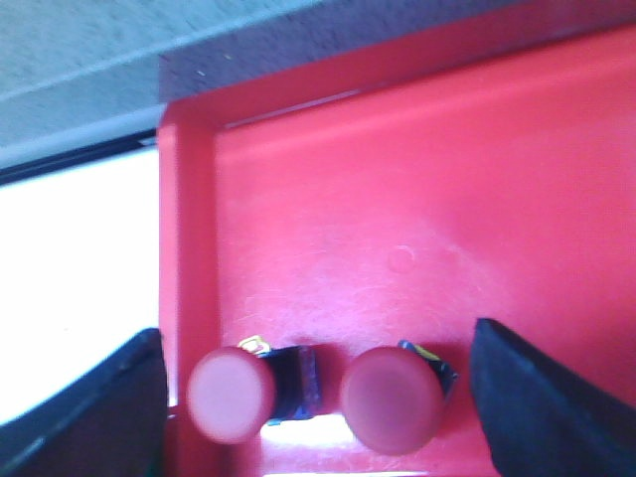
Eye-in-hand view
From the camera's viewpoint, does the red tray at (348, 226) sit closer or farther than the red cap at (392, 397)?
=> farther
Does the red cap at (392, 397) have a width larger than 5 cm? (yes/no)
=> No.
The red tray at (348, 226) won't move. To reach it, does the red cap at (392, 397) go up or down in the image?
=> up
